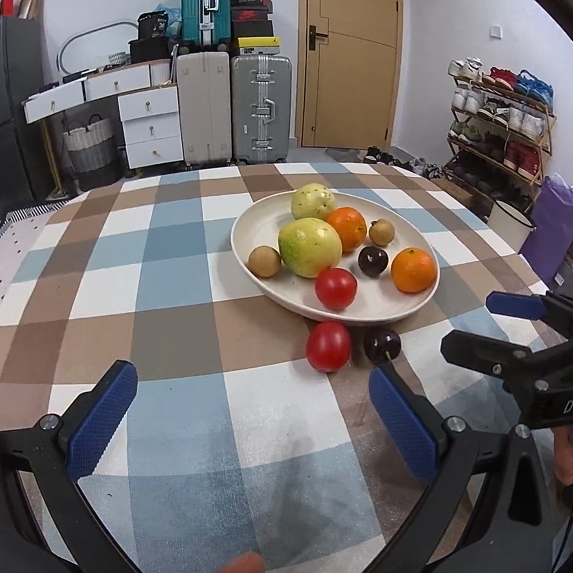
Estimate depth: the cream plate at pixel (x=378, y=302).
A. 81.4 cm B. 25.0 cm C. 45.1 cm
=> B
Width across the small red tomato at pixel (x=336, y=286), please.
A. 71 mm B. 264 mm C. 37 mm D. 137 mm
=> C
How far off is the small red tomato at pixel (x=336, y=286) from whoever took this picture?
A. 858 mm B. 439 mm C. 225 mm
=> C
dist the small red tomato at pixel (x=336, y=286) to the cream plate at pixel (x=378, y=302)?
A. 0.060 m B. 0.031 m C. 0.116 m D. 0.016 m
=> A
